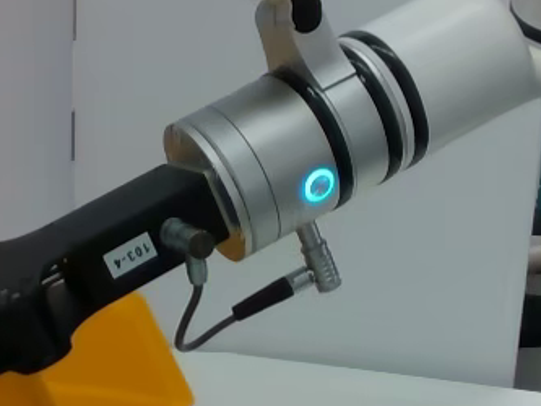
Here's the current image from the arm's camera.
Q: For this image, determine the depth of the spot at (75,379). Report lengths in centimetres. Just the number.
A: 56.9
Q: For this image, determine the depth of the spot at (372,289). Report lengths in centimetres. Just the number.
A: 84.4
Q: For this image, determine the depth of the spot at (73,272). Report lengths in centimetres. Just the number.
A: 35.3
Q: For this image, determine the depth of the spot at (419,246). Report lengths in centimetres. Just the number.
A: 83.1
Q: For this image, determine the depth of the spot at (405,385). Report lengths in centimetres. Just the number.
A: 79.5
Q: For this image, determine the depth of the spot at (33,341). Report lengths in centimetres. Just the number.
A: 34.2
